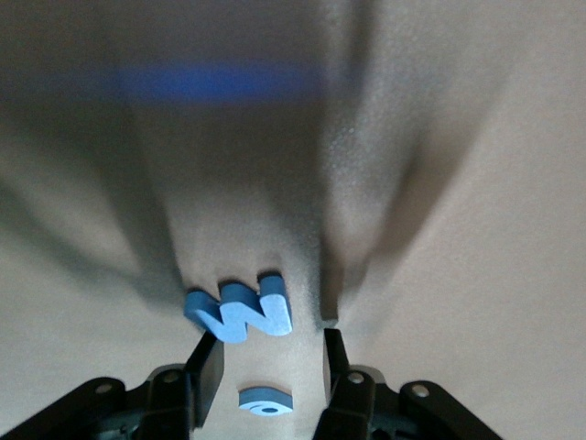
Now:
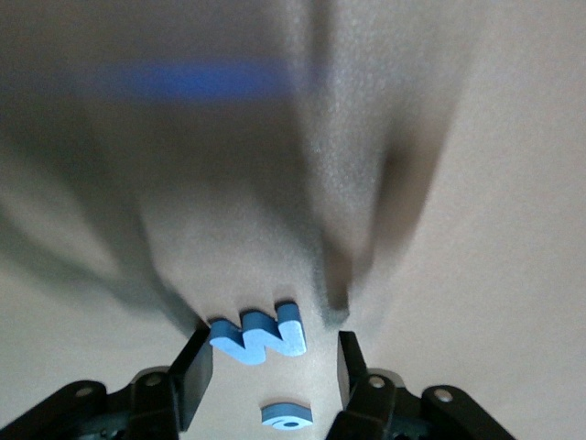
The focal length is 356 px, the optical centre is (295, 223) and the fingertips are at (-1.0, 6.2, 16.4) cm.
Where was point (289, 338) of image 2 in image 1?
[273, 315]
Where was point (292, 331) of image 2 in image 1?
[276, 307]
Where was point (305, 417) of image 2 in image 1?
[285, 403]
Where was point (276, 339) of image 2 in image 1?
[257, 315]
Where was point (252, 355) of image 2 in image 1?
[232, 332]
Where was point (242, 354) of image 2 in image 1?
[220, 330]
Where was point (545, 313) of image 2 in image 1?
[547, 315]
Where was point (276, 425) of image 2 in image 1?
[253, 410]
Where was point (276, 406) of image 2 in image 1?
[255, 390]
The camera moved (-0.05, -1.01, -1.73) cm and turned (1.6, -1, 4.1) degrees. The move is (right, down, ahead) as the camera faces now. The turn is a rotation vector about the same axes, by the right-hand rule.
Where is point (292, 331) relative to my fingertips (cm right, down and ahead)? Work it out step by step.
In image 1: (276, 307)
Lens distortion: small
Corrected for the turn = (276, 307) rotated by (-1.6, 1, -4.1) degrees = (289, 318)
Shift in y = 318 - 331 = -13 px
Pixels from centre = 318 - 223 = 95 px
Depth = (focal length · move down - pixels from centre · move ahead) / shift = (356 · (-1.01) - 95 · (-1.73)) / (-13) = (-359.56 - (-164.35)) / (-13) = -195.21 / (-13) = 15.0 cm
Right of the camera = (x - centre x) · depth / focal length = (292 - 295) · 15.0 / 356 = -0.1 cm
Down from the camera = (y - centre y) · depth / focal length = (331 - 223) · 15.0 / 356 = 4.6 cm
Offset = (right, down, depth) - fingertips = (-0.1, 4.6, 15.0) - (-1.0, 6.2, 16.4) = (0.9, -1.6, -1.4) cm
Would the fingertips close on that exact spot? maybe
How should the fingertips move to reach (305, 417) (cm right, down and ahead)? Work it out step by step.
In image 1: (285, 403)
Lens distortion: small
Corrected for the turn = (285, 403) rotated by (-1.6, 1, -4.1) degrees = (305, 416)
Shift in y = 416 - 417 = -1 px, too small to triangulate
Depth by eye ≈ 23.3 cm
Right of the camera = (x - centre x) · depth / focal length = (305 - 295) · 23.3 / 356 = 0.7 cm
Down from the camera = (y - centre y) · depth / focal length = (417 - 223) · 23.3 / 356 = 12.7 cm
Offset = (right, down, depth) - fingertips = (0.7, 12.7, 23.3) - (-1.0, 6.2, 16.4) = (1.7, 6.5, 6.9) cm
Would the fingertips close on that exact spot? no
